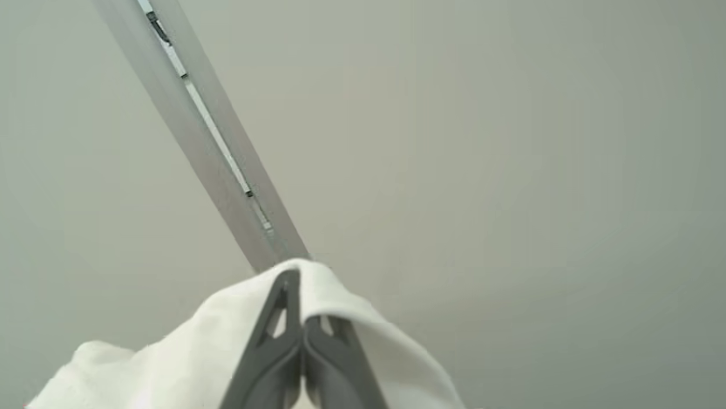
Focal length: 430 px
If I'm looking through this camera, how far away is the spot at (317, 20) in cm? 42.5 cm
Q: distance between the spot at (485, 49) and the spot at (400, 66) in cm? 7.6 cm
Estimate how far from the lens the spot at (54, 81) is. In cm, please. 44.1 cm
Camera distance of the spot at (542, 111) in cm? 44.8 cm
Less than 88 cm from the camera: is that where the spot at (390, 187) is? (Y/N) Y
